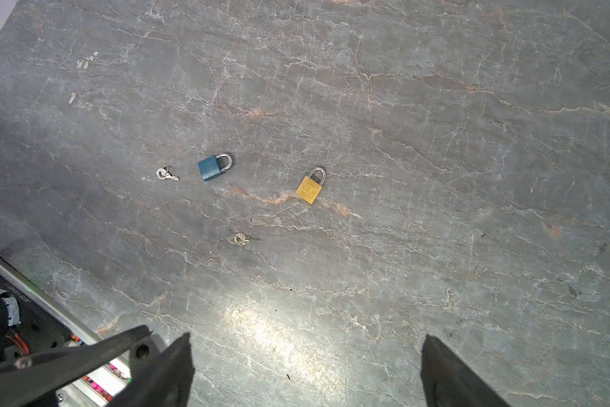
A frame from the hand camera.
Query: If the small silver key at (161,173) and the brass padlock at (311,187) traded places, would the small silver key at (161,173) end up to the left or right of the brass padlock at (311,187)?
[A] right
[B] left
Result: A
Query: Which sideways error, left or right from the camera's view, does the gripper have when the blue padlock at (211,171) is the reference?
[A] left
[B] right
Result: B
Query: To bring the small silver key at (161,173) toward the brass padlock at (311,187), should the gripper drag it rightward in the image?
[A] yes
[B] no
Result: A
